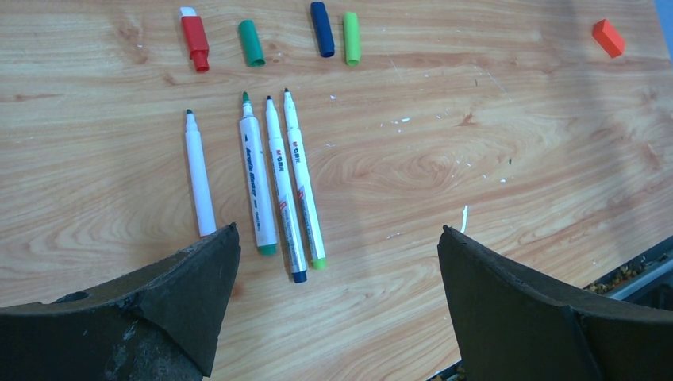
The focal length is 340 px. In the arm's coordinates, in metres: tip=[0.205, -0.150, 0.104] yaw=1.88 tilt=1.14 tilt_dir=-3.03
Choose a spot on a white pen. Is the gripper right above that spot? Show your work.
White pen: pixel (302, 178)
Where the gripper would land: (280, 245)
Offset right in the picture ≈ 0.012 m
Offset up in the picture ≈ 0.047 m
Picture right, in the arm's axes = (cos(yaw), sin(yaw)) = (cos(1.88), sin(1.88)) = (-0.304, 0.953)
Picture up, in the arm's axes = (-sin(yaw), cos(yaw)) = (-0.953, -0.304)
Move = offset right × picture right + offset up × picture up = 0.012 × (-0.304, 0.953) + 0.047 × (-0.953, -0.304) = (-0.048, -0.003) m
Goal = tip + move = (0.205, -0.150) + (-0.048, -0.003) = (0.157, -0.153) m
Distance to move = √((-0.048)² + (-0.003)²) = 0.048 m
Lined up (within 0.02 m)? 0.048 ≥ 0.02, so no
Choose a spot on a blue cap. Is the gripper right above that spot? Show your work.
Blue cap: pixel (328, 49)
Where the gripper would land: (280, 245)
Offset right in the picture ≈ 0.027 m
Offset up in the picture ≈ 0.152 m
Picture right, in the arm's axes = (cos(yaw), sin(yaw)) = (cos(1.88), sin(1.88)) = (-0.304, 0.953)
Picture up, in the arm's axes = (-sin(yaw), cos(yaw)) = (-0.953, -0.304)
Move = offset right × picture right + offset up × picture up = 0.027 × (-0.304, 0.953) + 0.152 × (-0.953, -0.304) = (-0.153, -0.020) m
Goal = tip + move = (0.205, -0.150) + (-0.153, -0.020) = (0.052, -0.170) m
Distance to move = √((-0.153)² + (-0.020)²) = 0.154 m
Lined up (within 0.02 m)? 0.154 ≥ 0.02, so no
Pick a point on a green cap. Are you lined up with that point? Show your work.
Green cap: pixel (246, 27)
Where the gripper would land: (280, 245)
Offset right in the picture ≈ -0.036 m
Offset up in the picture ≈ 0.149 m
Picture right, in the arm's axes = (cos(yaw), sin(yaw)) = (cos(1.88), sin(1.88)) = (-0.304, 0.953)
Picture up, in the arm's axes = (-sin(yaw), cos(yaw)) = (-0.953, -0.304)
Move = offset right × picture right + offset up × picture up = -0.036 × (-0.304, 0.953) + 0.149 × (-0.953, -0.304) = (-0.131, -0.080) m
Goal = tip + move = (0.205, -0.150) + (-0.131, -0.080) = (0.074, -0.230) m
Distance to move = √((-0.131)² + (-0.080)²) = 0.153 m
Lined up (within 0.02 m)? 0.153 ≥ 0.02, so no
